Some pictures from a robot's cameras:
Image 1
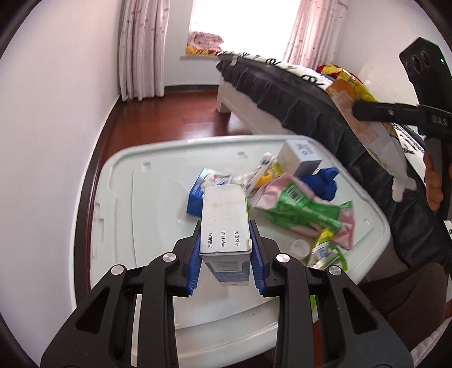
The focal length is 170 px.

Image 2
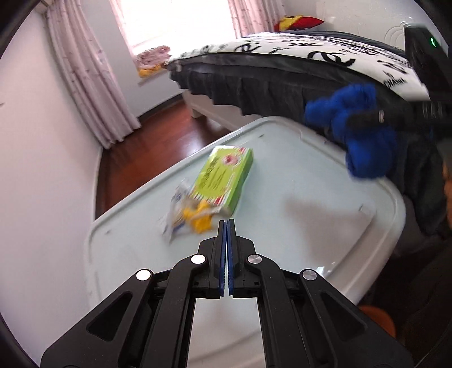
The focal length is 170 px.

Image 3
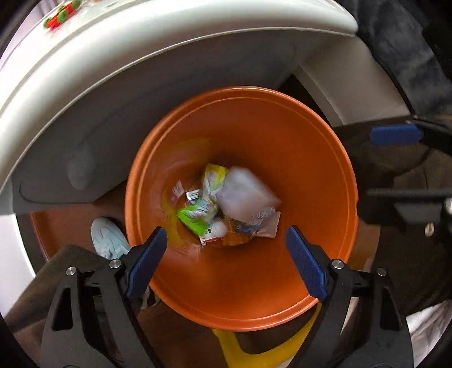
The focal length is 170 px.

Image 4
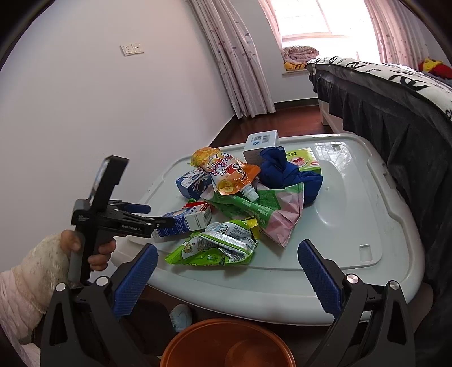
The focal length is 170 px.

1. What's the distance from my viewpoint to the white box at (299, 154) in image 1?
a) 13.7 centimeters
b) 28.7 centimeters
b) 28.7 centimeters
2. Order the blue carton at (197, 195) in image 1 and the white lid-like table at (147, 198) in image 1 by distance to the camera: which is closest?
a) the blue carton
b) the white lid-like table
a) the blue carton
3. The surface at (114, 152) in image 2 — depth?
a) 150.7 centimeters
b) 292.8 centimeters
a) 150.7 centimeters
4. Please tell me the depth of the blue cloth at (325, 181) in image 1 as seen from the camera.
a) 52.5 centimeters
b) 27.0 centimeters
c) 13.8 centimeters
b) 27.0 centimeters
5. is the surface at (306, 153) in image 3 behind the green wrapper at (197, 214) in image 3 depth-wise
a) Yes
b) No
b) No
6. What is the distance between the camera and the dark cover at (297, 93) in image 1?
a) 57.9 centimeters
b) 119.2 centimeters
a) 57.9 centimeters
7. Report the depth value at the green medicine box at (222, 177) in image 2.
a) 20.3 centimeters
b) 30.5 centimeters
b) 30.5 centimeters
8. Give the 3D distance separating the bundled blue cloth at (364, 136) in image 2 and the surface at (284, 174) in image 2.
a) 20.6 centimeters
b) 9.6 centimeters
a) 20.6 centimeters
